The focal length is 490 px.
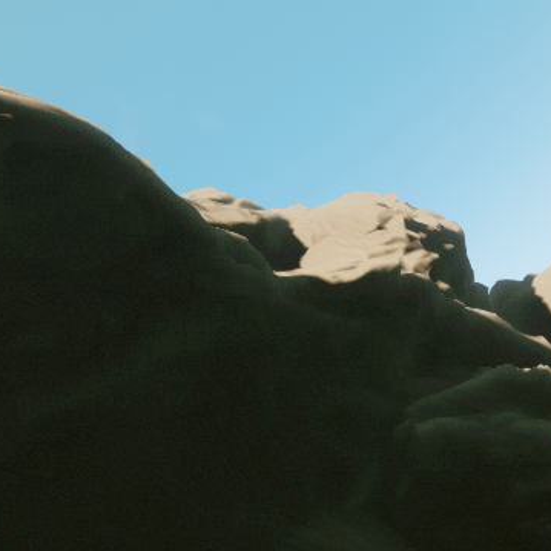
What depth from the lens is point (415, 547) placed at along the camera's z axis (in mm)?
21530

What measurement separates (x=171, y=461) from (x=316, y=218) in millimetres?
47506

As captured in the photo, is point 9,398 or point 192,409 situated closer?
point 9,398

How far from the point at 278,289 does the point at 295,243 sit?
32.7 metres

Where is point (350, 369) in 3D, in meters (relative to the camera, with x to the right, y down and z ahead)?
(4.78, 5.93, 31.02)

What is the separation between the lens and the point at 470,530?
21240mm

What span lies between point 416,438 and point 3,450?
682 inches

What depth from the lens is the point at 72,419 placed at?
1842 centimetres

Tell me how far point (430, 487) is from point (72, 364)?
1649cm

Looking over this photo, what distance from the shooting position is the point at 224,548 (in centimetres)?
1654

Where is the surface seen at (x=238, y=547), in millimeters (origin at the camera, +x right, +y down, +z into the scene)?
(-1268, 9421, 16895)

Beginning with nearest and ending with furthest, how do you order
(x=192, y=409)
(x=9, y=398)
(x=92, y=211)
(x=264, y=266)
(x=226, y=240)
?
(x=9, y=398)
(x=192, y=409)
(x=92, y=211)
(x=226, y=240)
(x=264, y=266)

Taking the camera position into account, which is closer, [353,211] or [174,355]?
[174,355]

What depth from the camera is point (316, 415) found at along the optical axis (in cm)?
2608

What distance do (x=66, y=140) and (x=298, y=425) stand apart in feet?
61.5

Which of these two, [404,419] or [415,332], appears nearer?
[404,419]

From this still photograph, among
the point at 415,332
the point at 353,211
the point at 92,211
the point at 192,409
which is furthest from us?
the point at 353,211

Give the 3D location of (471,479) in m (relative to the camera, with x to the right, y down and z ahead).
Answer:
(8.64, 8.96, 21.47)

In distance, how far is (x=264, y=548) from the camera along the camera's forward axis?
1724 centimetres

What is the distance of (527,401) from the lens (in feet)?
92.3

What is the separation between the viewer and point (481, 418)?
2479cm

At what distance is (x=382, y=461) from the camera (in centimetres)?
2539

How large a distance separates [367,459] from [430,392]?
8618mm
